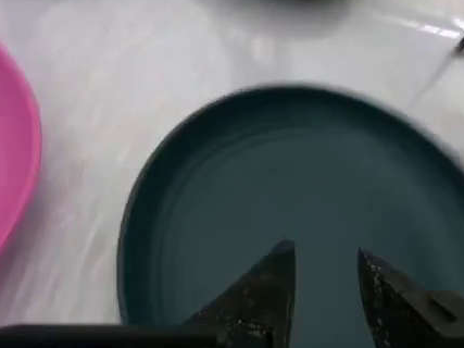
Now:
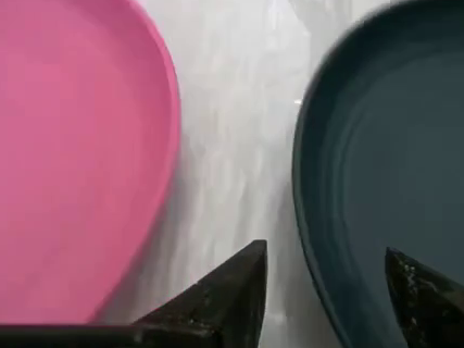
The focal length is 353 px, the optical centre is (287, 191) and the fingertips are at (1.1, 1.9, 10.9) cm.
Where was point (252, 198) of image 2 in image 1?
[102, 239]
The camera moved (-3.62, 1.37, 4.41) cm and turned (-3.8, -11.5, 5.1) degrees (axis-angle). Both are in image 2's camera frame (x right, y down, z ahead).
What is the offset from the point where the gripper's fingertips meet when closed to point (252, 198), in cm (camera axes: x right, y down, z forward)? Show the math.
Match in image 1: (102, 239)
Lens distortion: small
Without the rotation = (102, 239) rotated by (3.8, 11.5, -5.1) degrees = (189, 224)
Disparity in x = 189 - 252 = -63 px
Pixels from centre = 189 - 287 = -98 px
Depth = (focal length · move right - pixels from centre · move ahead) / disparity = (353 · (-3.62) - (-98) · 4.41) / (-63) = (-1277.86 - (-432.18)) / (-63) = -845.68 / (-63) = 13.4 cm
Right of the camera = (x - centre x) · depth / focal length = (252 - 287) · 13.4 / 353 = -1.3 cm
Down from the camera = (y - centre y) · depth / focal length = (198 - 191) · 13.4 / 353 = 0.3 cm
Offset = (right, down, depth) - fingertips = (-1.3, 0.3, 13.4) - (1.1, 1.9, 10.9) = (-2.4, -1.6, 2.5) cm
Would closing now pinch that exact spot? no
